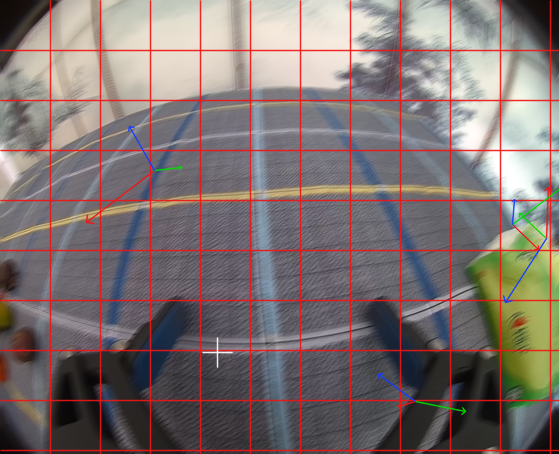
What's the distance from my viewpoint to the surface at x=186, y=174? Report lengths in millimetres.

About 182 mm.

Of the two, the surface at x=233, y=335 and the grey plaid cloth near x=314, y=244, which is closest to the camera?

The surface at x=233, y=335, I think.

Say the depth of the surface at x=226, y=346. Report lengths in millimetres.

I'd estimate 99 mm.

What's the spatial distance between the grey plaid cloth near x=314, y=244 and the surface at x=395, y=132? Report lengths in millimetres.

Somewhere around 240 mm.

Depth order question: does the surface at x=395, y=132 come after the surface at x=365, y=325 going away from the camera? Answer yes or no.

Yes.

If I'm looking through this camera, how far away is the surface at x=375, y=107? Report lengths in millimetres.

310 mm, roughly.

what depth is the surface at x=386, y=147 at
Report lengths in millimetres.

219 mm or so.

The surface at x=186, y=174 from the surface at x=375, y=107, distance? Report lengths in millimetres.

Looks like 340 mm.

